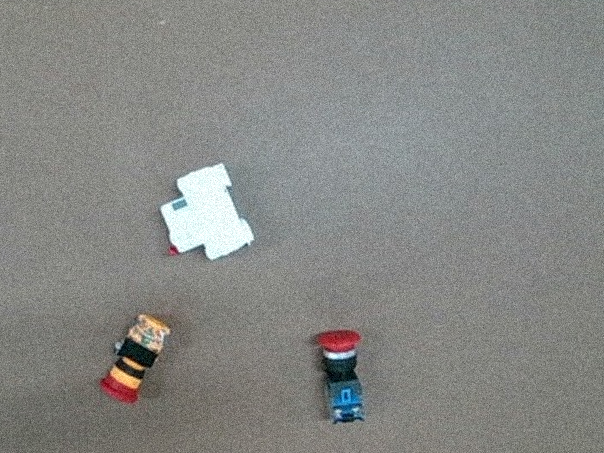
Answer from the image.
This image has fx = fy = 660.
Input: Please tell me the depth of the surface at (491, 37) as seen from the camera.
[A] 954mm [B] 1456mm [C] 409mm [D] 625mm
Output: [D] 625mm
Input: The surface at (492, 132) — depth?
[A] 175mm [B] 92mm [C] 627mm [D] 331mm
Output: [C] 627mm
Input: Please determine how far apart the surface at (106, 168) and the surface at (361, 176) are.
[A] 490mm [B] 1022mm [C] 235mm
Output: [C] 235mm
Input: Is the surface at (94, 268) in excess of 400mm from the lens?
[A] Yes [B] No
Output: [A] Yes
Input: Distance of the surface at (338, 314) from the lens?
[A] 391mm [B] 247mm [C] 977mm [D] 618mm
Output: [D] 618mm
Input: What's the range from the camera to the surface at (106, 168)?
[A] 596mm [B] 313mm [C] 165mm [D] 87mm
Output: [A] 596mm
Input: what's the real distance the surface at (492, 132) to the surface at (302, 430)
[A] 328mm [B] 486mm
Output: [A] 328mm
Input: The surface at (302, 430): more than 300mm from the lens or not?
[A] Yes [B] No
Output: [A] Yes
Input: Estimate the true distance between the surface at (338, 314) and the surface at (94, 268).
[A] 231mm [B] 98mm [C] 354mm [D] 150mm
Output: [A] 231mm
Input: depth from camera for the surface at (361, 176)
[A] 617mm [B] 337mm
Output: [A] 617mm
